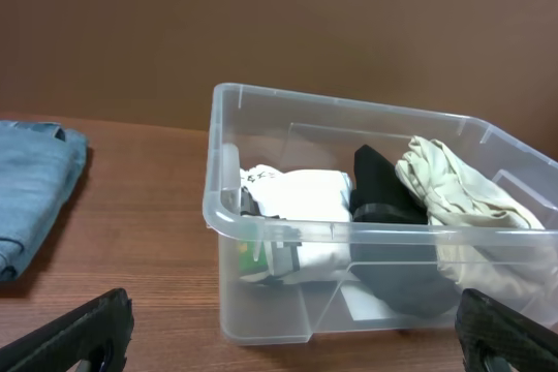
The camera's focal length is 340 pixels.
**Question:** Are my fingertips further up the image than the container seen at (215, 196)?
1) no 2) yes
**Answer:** 1) no

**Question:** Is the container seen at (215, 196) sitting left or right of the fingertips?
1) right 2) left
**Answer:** 2) left

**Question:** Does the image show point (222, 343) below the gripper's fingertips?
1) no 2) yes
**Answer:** 2) yes

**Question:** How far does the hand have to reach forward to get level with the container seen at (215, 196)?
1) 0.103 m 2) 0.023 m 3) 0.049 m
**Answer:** 1) 0.103 m

